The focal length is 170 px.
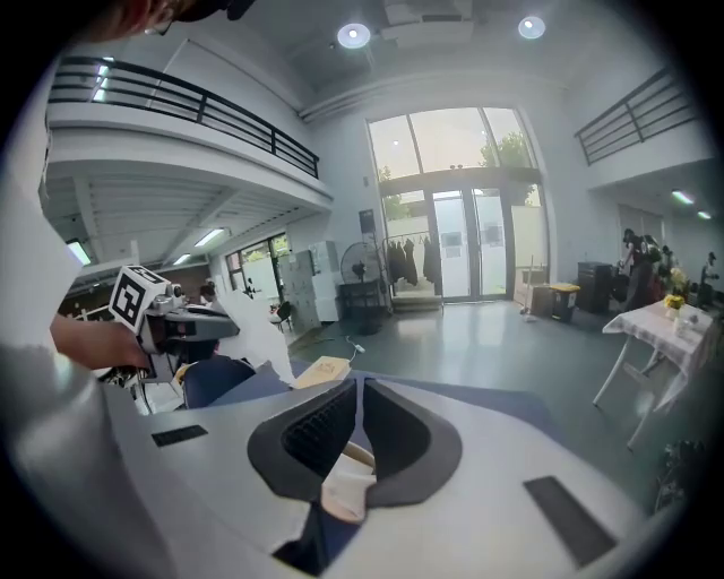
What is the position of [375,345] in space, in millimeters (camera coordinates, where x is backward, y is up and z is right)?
(-2341, -722, 195)

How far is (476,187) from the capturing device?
8.800 ft

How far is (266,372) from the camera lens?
0.748 m

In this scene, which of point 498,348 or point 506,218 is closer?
point 498,348

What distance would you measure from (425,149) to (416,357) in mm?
3893

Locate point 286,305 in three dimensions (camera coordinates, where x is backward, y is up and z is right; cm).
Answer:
(-382.2, -27.4, -174.8)

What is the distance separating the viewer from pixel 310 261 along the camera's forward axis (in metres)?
3.489

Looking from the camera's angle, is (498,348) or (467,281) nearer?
(498,348)

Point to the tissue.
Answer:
(247,329)

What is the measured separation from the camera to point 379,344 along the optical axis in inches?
92.99

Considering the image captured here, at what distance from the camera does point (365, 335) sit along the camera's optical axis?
268.6cm

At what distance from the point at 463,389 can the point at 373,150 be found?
425.2cm

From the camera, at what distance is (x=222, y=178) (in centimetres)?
137.1

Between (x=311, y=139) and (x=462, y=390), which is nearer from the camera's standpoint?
(x=462, y=390)

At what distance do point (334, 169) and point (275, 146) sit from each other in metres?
1.367

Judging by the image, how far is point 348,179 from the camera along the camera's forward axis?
10.258 ft

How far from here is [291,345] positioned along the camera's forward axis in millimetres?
3035

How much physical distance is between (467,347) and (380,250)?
7.519ft
